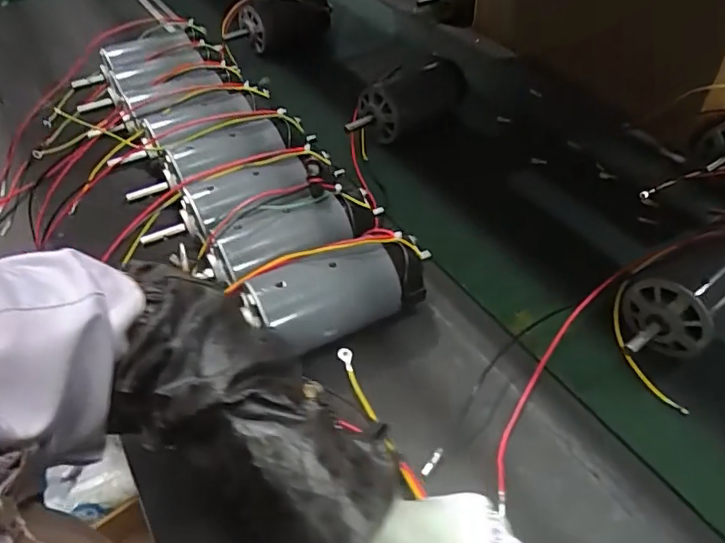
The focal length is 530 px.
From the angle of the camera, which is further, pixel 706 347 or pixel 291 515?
pixel 706 347

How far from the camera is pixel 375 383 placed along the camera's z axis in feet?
1.553

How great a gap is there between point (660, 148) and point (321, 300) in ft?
1.937

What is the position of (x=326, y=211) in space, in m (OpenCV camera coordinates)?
(-0.036, -0.061, 0.538)

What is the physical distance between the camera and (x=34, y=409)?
25.0 cm

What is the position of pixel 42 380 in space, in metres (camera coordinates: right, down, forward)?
(-0.147, 0.050, 0.252)

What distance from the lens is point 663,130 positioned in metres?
0.739

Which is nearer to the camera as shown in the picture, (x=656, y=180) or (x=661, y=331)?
(x=661, y=331)

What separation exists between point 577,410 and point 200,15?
1.040 metres

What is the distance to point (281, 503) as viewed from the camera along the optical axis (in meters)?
0.287

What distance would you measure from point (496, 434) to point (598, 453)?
83 millimetres

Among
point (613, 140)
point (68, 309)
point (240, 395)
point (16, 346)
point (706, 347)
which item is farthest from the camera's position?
point (613, 140)

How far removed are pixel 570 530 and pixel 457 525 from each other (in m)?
0.141

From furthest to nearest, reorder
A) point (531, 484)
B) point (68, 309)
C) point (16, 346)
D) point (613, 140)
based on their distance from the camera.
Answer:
point (613, 140) → point (531, 484) → point (68, 309) → point (16, 346)

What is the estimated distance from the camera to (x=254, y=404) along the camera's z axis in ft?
1.030

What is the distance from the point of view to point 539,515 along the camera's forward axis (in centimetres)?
38.7

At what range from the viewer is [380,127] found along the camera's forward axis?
29.12 inches

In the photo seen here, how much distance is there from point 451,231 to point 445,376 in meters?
0.216

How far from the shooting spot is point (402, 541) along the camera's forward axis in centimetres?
28.0

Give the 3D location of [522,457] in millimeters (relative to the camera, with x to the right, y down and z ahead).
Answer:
(127, 148, 421)

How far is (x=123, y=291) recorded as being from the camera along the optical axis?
0.335m

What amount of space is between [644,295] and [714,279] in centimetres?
7.1

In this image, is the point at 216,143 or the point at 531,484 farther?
the point at 216,143
